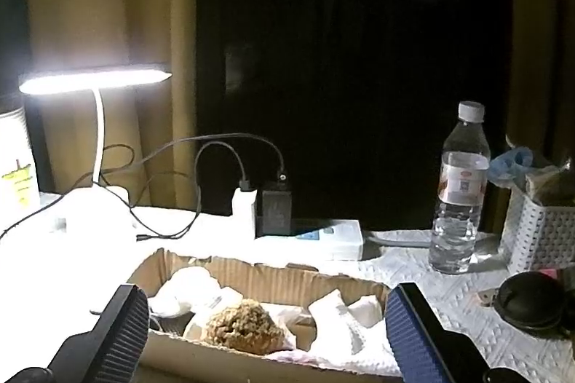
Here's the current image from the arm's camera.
Of the brown sponge and the desk lamp, how many sit further left in the photo than the desk lamp: none or one?
none

Which way in the image should the desk lamp be dragged so it ends up nearer the brown sponge, right or left?
right

